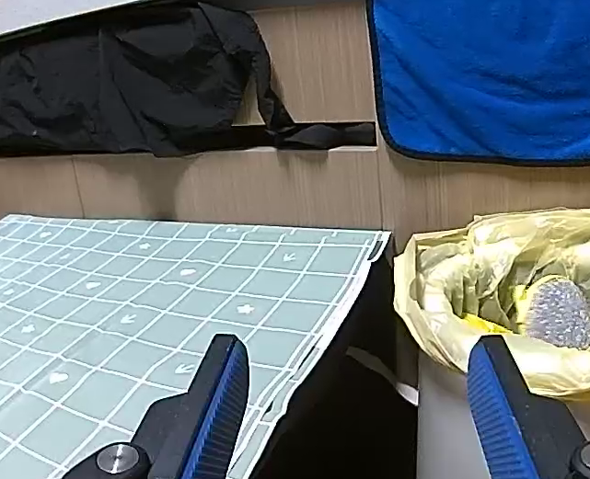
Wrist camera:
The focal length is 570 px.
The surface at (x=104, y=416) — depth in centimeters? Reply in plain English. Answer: The image puts the surface at (x=104, y=416) at a depth of 37.6 cm.
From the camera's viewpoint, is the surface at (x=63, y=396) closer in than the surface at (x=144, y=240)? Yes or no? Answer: yes
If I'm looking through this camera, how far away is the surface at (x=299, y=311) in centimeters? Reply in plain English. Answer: The range from the camera to the surface at (x=299, y=311) is 48.5 cm.
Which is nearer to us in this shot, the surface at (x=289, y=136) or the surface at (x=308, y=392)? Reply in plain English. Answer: Of the surface at (x=308, y=392) and the surface at (x=289, y=136), the one nearer the lens is the surface at (x=308, y=392).
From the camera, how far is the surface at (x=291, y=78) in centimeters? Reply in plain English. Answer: The surface at (x=291, y=78) lies at roughly 59.3 cm from the camera.
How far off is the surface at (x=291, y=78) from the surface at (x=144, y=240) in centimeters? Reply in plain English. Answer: As the crow flies, the surface at (x=144, y=240) to the surface at (x=291, y=78) is 26.5 cm.
